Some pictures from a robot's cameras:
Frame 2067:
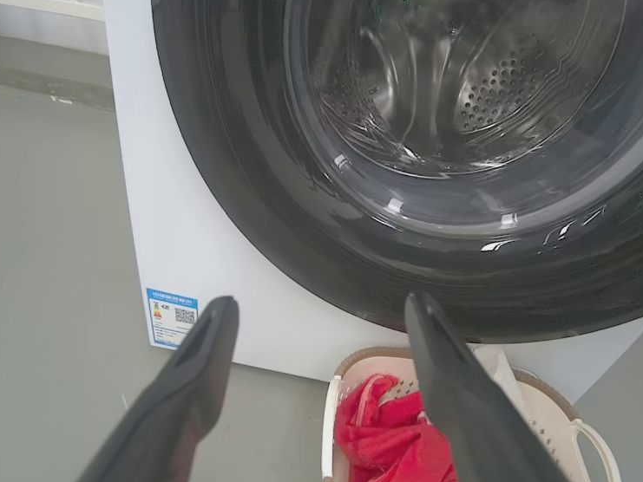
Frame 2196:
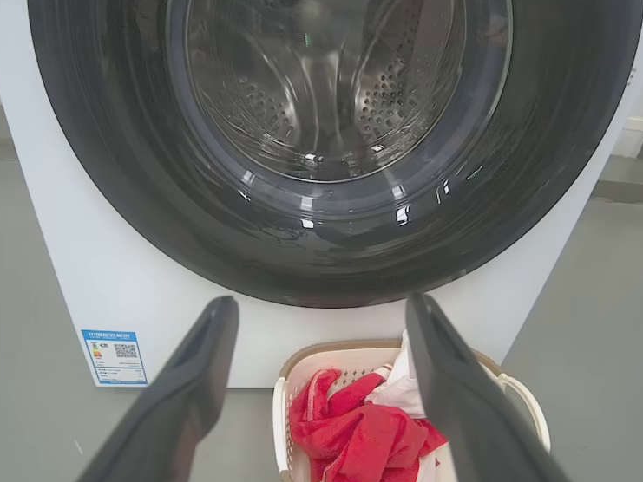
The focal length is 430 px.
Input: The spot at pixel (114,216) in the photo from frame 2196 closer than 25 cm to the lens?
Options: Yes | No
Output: No
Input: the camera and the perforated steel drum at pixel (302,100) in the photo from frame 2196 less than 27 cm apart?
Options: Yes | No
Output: No
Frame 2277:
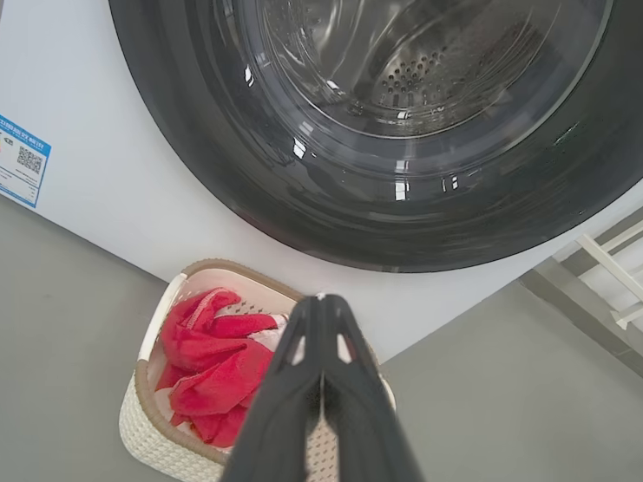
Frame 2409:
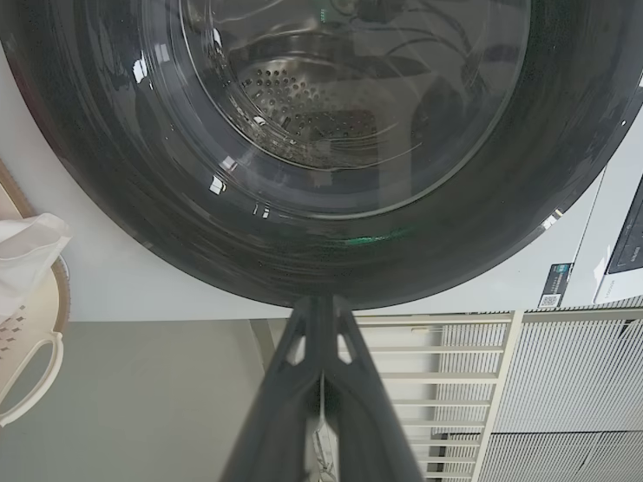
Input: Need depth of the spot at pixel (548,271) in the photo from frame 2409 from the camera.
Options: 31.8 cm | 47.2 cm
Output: 47.2 cm
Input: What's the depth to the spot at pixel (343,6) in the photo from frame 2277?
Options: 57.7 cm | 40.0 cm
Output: 40.0 cm
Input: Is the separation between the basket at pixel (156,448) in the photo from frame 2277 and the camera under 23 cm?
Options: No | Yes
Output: No
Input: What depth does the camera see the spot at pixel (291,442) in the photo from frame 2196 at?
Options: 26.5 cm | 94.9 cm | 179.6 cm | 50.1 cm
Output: 50.1 cm
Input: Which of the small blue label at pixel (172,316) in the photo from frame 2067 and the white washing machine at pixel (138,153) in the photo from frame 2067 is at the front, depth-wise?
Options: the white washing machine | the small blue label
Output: the white washing machine
